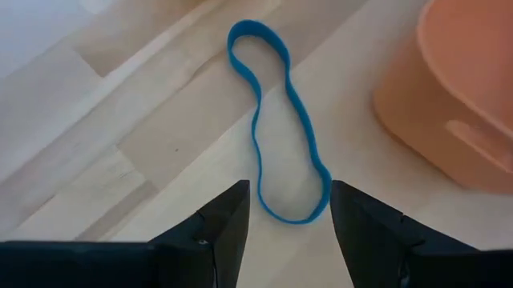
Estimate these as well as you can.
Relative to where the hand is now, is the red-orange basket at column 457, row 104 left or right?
right
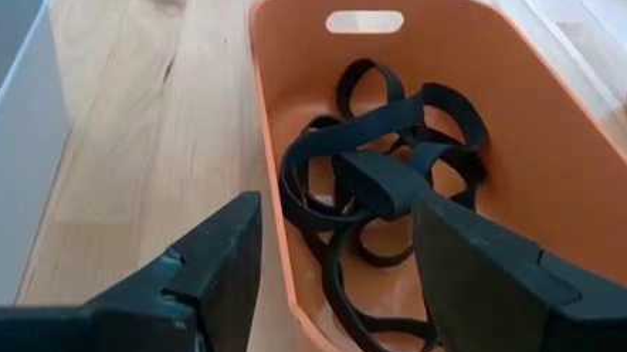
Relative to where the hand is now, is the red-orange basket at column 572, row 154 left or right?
right
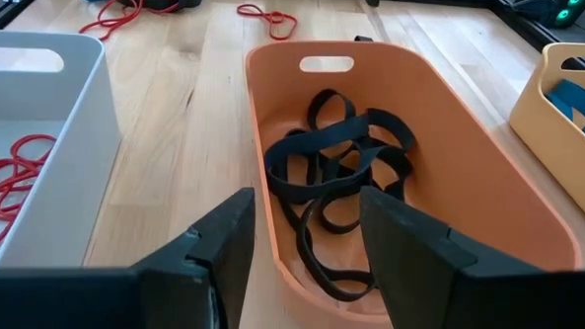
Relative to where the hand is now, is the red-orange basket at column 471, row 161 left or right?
right
